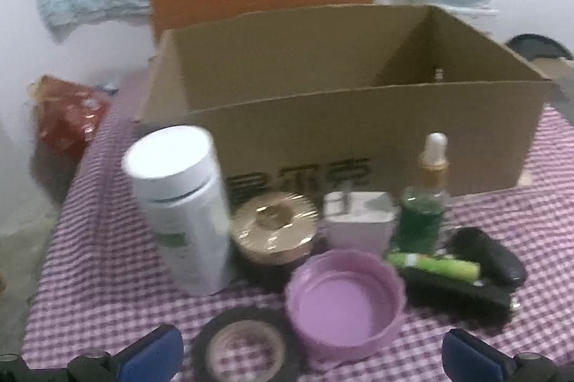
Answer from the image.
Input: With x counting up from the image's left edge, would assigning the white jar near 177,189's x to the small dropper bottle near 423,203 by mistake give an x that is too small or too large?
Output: too small
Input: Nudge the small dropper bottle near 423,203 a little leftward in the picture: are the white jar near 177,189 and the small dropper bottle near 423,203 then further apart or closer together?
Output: closer together
